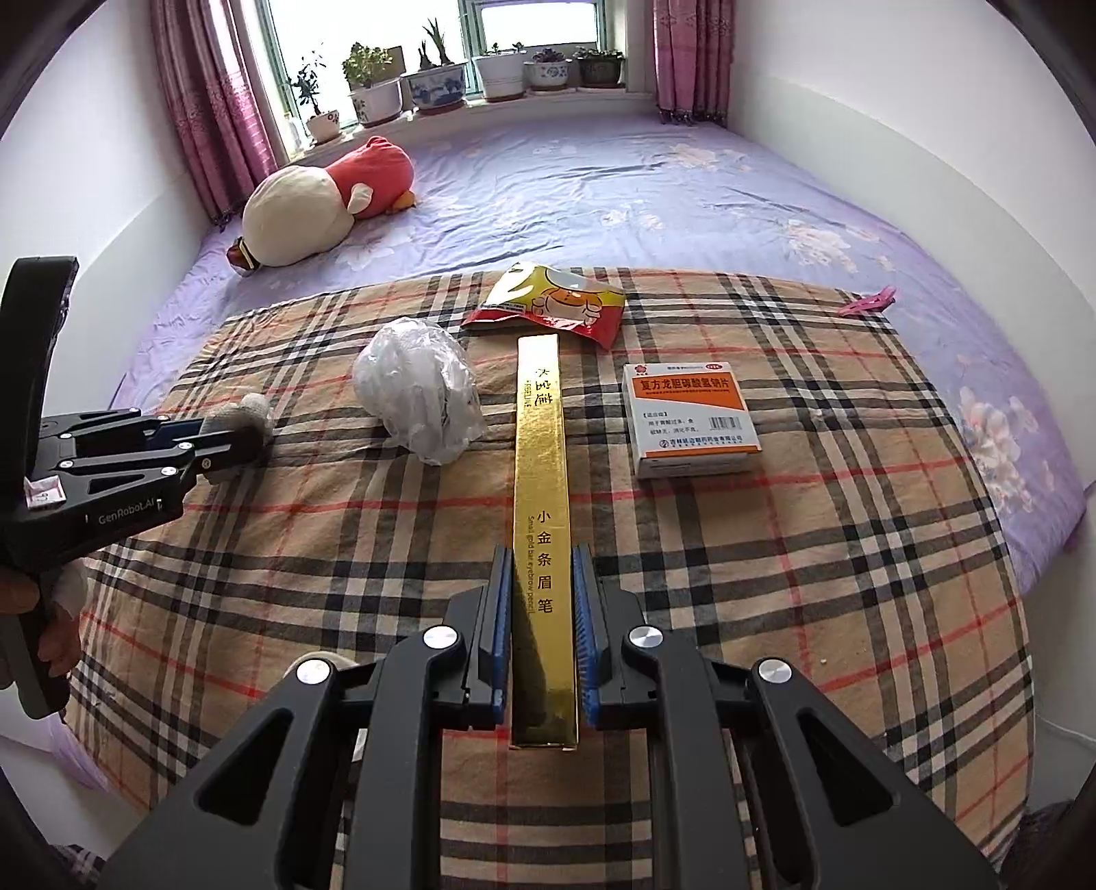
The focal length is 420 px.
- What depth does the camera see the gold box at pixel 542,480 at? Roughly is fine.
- 13 centimetres
